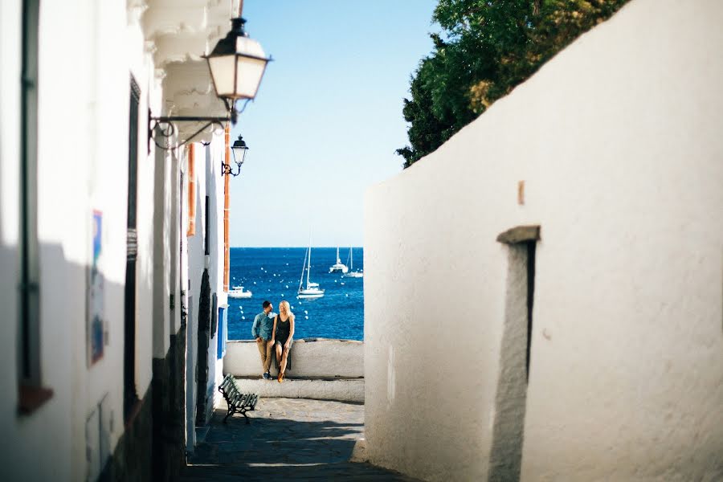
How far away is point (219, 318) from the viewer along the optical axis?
16875 mm

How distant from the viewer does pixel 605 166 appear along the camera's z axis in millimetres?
4285

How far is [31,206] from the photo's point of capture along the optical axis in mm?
2807

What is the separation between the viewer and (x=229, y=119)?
6512 mm

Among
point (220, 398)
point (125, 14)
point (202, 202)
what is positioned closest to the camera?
point (125, 14)

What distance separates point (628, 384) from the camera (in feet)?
13.4

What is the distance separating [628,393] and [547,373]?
115cm

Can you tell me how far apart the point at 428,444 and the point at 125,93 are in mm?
5198

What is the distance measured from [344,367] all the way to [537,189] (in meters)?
12.9

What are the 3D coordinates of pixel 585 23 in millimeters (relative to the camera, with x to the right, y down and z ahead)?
(3149, -3058, 10500)

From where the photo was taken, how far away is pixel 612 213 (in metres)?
4.19

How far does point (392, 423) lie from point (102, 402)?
6.31m

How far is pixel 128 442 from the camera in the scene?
17.1 feet

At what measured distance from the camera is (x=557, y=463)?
16.3 ft

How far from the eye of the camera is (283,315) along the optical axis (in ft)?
55.4

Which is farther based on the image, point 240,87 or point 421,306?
point 421,306

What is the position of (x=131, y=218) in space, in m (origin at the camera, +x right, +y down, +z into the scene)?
(-1.75, -0.17, 5.69)

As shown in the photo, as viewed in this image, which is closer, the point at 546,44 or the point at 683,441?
the point at 683,441

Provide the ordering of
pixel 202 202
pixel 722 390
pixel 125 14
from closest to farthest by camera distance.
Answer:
pixel 722 390
pixel 125 14
pixel 202 202

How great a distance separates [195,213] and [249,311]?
68.0 m

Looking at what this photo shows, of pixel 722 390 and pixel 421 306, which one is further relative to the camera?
pixel 421 306

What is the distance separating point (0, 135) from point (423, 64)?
51.7 feet

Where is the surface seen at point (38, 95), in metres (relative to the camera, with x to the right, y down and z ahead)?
(-1.21, -0.54, 2.80)
